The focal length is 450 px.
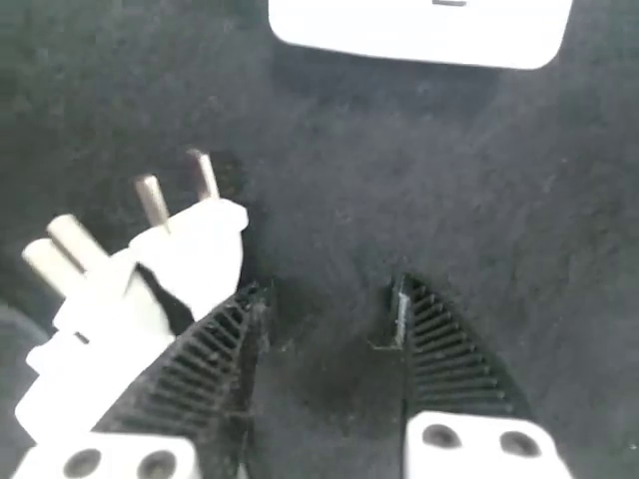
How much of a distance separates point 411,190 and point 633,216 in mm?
58

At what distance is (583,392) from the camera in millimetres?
137

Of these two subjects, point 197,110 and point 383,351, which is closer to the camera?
point 197,110

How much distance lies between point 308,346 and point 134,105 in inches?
3.00

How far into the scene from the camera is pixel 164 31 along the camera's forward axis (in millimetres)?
96

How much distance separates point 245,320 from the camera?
0.108 meters

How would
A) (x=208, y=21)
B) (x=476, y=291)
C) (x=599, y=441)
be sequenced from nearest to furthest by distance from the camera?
1. (x=208, y=21)
2. (x=476, y=291)
3. (x=599, y=441)

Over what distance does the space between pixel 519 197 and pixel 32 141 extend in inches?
4.56

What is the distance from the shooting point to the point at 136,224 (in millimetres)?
112

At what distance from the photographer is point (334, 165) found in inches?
4.25

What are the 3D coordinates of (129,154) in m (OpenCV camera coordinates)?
(-0.043, -0.018, 0.106)

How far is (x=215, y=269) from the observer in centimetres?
11.4

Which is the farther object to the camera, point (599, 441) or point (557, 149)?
point (599, 441)

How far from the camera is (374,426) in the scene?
140mm

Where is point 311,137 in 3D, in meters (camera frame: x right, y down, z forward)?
(-0.001, -0.022, 0.105)

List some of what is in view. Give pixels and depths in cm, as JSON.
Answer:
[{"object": "white outlet socket", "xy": [419, 26], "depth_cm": 7.8}]

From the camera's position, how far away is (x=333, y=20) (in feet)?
0.263

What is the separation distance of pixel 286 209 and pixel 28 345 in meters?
0.081
